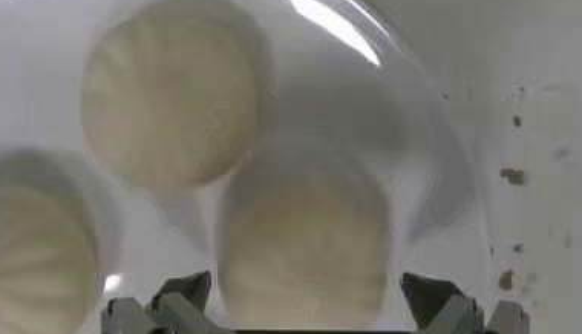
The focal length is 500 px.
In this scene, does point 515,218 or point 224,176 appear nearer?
point 224,176

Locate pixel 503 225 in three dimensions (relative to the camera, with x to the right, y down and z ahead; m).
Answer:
(0.112, 0.031, 0.266)

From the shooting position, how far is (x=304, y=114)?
24.6 centimetres

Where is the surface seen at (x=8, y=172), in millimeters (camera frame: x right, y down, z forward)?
(-129, 2, 227)

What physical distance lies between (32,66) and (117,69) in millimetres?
38

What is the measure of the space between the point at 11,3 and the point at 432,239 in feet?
0.74

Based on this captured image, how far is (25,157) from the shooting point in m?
0.23

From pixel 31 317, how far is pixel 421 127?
0.656 feet

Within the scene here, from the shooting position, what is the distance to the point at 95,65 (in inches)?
8.98

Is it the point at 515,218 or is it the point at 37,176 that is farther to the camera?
the point at 515,218

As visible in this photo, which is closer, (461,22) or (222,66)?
(222,66)

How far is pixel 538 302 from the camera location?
0.27 metres

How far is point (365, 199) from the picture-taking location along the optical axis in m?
0.24

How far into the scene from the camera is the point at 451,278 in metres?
0.26

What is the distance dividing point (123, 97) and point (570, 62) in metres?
0.23

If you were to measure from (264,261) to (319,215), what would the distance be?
0.04m

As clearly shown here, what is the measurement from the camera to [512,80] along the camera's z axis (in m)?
0.27

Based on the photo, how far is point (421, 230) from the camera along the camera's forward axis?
253mm

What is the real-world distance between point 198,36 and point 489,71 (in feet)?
0.50

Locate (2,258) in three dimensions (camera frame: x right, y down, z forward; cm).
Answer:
(-12.4, 3.9, 21.2)

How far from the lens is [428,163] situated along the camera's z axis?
0.827ft
